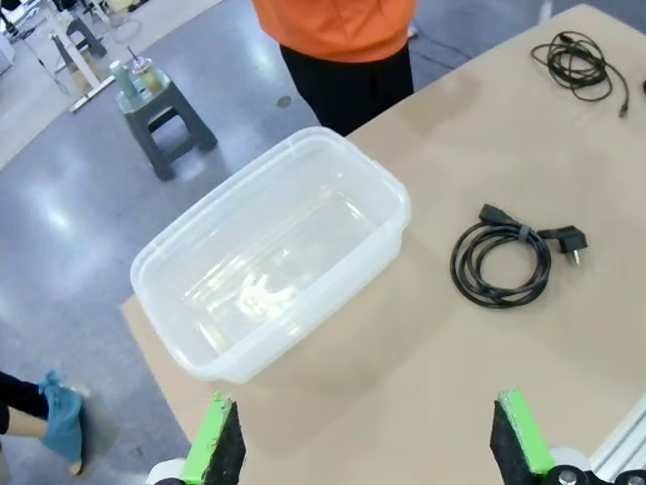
> Camera distance of the grey stool at column 145, row 116? Reply in plain English.
The camera is 1.682 metres from the grey stool at column 145, row 116.
> Camera distance of the translucent white bin? Reply in plain English.
The camera is 0.642 metres from the translucent white bin.
> Can you estimate how wide the translucent white bin actually is? Reply in plain English.
It measures about 0.223 metres.
> Estimate the actual length of the translucent white bin. Reply in plain English.
0.330 metres.
